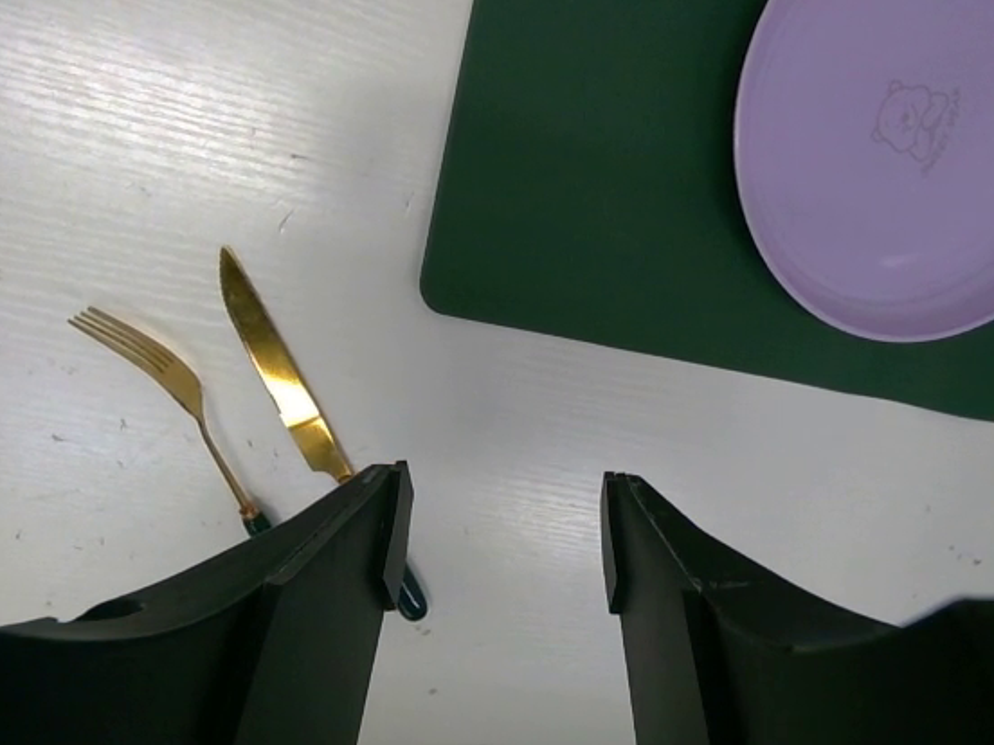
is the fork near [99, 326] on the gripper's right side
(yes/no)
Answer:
No
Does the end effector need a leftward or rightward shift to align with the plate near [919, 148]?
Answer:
Right
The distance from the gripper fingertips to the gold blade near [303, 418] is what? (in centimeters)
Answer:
~19.0 cm
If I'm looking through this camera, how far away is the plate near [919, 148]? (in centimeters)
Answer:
~33.4 cm
